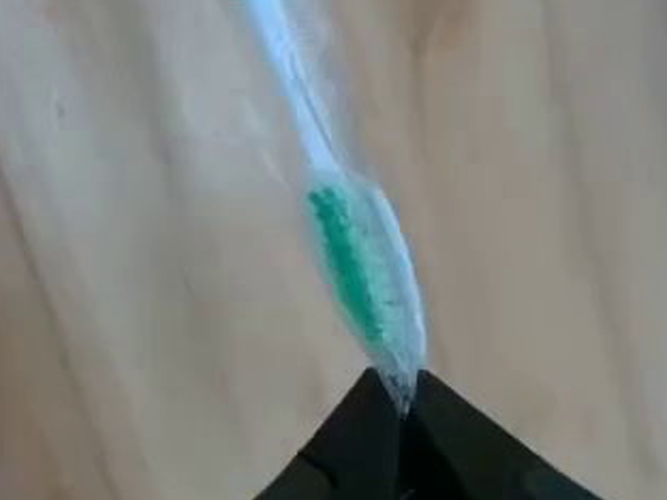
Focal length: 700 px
Say the depth of point (494, 95).
Options: 1.4 in | 4.3 in | 7.6 in | 2.4 in
-> 7.6 in
From where this photo was taken, how far away is point (302, 92)?
Options: 18.1 in | 6.7 in | 11.0 in
-> 6.7 in
What's the range from the camera to point (13, 375)?
Options: 2.9 in | 1.5 in | 5.7 in
-> 5.7 in
Compared with point (588, 167), is point (202, 490) closer to the camera?
Options: No | Yes
-> Yes
What's the distance to point (33, 80) from the camera position?
Options: 0.9 in | 5.8 in | 3.2 in | 1.7 in
-> 5.8 in
Quick check: how far is point (33, 80) from point (244, 152)?
Options: 1.9 in | 3.6 in
-> 1.9 in
Find the distance between point (494, 95) and point (302, 92).
Options: 3.7 in | 2.2 in | 1.3 in
-> 2.2 in
